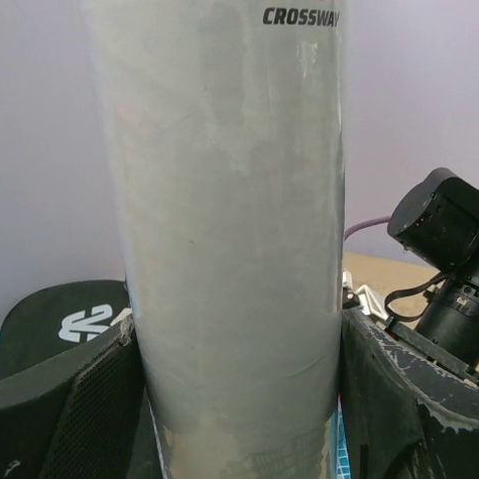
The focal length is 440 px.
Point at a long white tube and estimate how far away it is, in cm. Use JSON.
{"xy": [218, 70], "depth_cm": 7.8}
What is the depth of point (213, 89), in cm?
7.9
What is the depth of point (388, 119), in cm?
75.4
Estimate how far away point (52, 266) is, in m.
0.671
